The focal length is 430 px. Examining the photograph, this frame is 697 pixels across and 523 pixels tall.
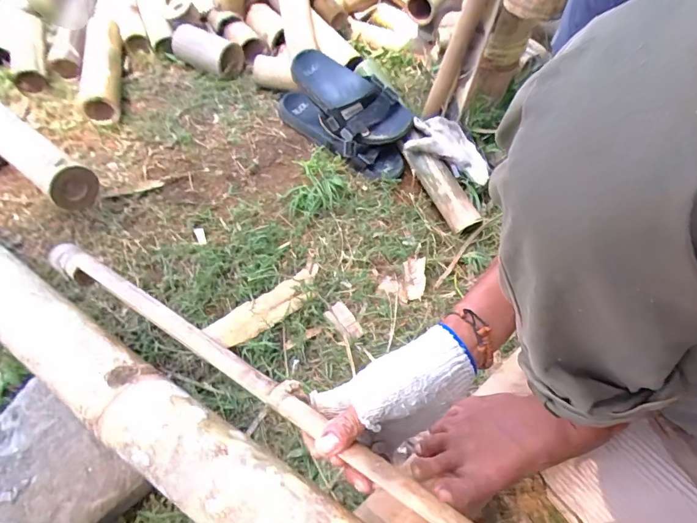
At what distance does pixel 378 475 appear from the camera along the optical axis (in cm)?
33.3

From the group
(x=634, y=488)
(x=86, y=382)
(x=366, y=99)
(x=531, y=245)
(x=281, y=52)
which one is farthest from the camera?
(x=281, y=52)

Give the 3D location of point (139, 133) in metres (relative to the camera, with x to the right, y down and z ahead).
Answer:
(-0.408, -0.250, 0.835)

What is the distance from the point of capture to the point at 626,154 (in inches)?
6.08

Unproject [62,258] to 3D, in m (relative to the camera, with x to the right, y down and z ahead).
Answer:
(-0.334, -0.003, 0.498)

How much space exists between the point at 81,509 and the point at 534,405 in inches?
19.61

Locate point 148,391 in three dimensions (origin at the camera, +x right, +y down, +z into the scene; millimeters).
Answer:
(-183, 120, 392)

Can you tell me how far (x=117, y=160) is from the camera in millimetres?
778

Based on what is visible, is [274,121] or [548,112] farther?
[274,121]

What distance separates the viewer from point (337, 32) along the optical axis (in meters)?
1.002

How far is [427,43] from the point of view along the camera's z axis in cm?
93.9

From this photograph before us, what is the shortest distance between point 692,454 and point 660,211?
43.9cm

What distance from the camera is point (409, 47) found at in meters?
0.958

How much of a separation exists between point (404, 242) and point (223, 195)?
0.334 meters

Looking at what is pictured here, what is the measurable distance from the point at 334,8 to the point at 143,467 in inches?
40.06

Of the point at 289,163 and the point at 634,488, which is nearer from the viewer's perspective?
the point at 634,488

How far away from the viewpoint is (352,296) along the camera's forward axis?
0.714m

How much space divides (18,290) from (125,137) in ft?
1.506

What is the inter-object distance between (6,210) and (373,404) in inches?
28.03

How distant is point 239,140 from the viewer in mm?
820

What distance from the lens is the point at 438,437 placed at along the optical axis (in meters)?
0.456

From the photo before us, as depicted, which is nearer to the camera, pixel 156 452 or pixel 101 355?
pixel 156 452

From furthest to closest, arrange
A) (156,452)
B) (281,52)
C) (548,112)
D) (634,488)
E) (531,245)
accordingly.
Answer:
(281,52) → (634,488) → (156,452) → (531,245) → (548,112)
